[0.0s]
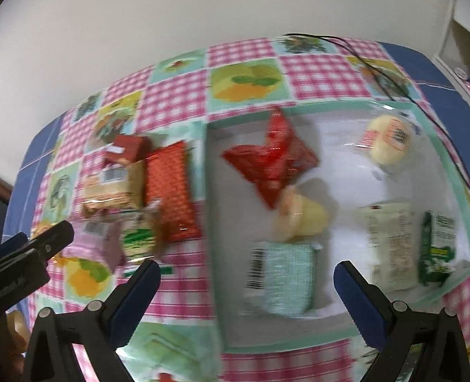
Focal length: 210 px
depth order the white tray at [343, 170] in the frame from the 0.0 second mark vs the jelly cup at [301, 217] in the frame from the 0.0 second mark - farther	the white tray
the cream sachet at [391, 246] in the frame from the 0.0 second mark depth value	0.144 m
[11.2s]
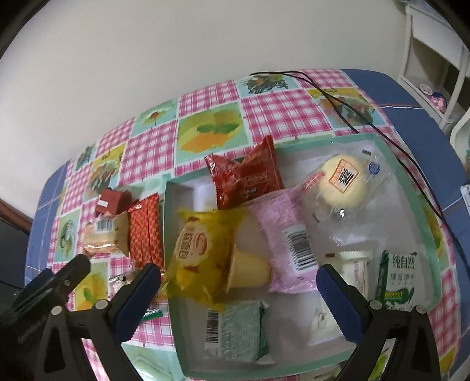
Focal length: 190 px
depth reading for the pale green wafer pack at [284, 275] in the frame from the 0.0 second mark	0.150 m
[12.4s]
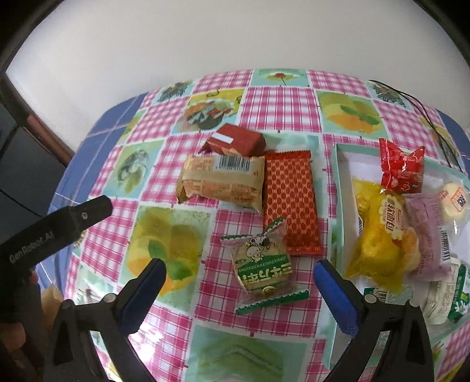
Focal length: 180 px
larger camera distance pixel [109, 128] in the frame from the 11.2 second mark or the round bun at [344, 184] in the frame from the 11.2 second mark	pixel [109, 128] in the frame from the 11.2 second mark
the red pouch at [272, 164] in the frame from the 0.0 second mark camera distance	0.175 m
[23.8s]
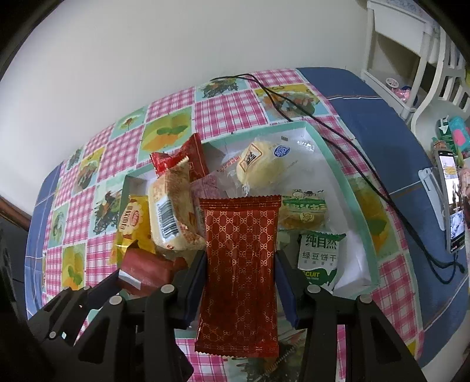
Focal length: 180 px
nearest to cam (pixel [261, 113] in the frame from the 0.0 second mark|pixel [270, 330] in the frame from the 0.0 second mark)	pixel [270, 330] in the frame from the 0.0 second mark
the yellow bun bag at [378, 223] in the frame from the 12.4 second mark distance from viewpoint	0.111 m
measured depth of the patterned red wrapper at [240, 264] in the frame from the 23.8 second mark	0.114 m
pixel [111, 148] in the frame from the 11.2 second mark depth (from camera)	0.361 m
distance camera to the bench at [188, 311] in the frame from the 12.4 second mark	0.161 m
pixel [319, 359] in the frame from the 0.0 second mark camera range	0.132 m
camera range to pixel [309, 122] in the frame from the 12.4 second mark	0.228 m
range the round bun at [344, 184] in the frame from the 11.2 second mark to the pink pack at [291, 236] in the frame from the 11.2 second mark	0.071 m
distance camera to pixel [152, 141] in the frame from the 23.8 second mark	0.304 m
